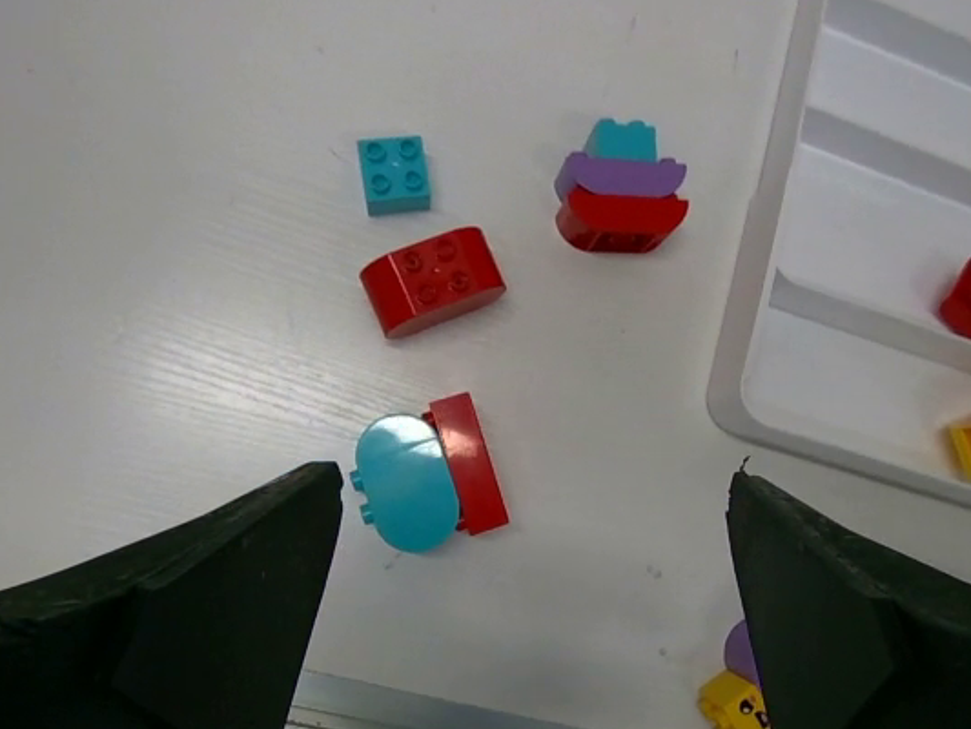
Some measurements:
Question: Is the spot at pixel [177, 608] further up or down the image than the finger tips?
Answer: Down

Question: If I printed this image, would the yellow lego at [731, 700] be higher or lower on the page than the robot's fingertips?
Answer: Lower

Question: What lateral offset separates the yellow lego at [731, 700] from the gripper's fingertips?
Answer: 8.8 cm to the right

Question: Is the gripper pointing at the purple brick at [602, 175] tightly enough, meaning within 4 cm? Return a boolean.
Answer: False

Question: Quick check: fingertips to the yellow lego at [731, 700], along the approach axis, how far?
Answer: 2.6 cm

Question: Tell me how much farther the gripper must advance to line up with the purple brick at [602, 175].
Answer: 23.1 cm

